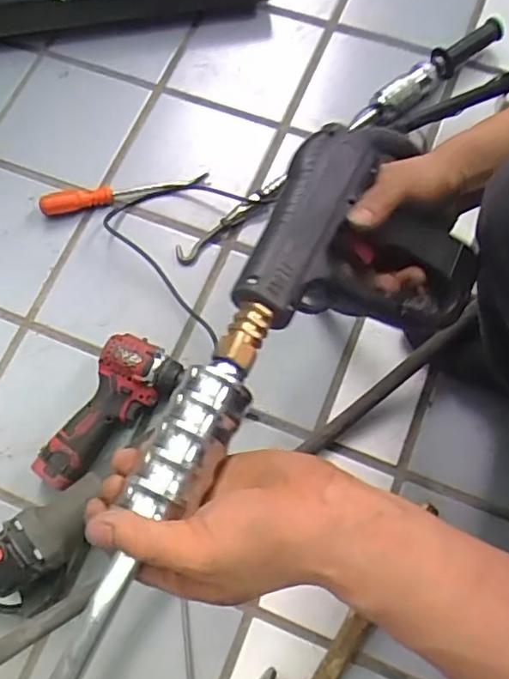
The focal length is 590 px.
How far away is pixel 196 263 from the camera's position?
0.829 meters

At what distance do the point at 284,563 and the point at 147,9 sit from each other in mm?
926

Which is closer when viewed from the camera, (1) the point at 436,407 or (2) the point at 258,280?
(2) the point at 258,280

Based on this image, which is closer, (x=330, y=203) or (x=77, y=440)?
(x=330, y=203)

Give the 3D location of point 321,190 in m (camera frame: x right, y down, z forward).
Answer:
(0.047, -0.105, 0.418)

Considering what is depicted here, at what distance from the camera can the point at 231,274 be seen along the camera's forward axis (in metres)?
0.824

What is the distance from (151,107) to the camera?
93.0cm

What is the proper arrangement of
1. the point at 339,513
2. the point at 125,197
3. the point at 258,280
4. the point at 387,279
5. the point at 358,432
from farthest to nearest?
the point at 125,197 > the point at 358,432 > the point at 387,279 > the point at 258,280 > the point at 339,513

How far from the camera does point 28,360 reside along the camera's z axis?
81.2cm

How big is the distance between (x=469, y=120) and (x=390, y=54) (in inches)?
6.39

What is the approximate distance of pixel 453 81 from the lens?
2.884 feet

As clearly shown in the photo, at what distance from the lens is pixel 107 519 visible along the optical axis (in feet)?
0.970

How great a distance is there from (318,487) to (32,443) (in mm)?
571

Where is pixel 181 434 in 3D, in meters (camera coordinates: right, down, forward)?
(-0.041, 0.054, 0.333)

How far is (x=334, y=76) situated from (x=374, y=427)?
1.709 ft

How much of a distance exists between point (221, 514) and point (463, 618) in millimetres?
129

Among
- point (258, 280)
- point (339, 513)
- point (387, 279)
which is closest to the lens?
point (339, 513)

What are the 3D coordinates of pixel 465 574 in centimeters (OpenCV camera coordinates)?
(10.4, 11.6, 29.0)

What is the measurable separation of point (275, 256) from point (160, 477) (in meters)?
0.161

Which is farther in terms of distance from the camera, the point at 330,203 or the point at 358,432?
the point at 358,432

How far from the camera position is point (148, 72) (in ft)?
3.401

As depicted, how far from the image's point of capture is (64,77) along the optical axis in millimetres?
1002

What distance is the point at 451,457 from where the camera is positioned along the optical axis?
0.716m
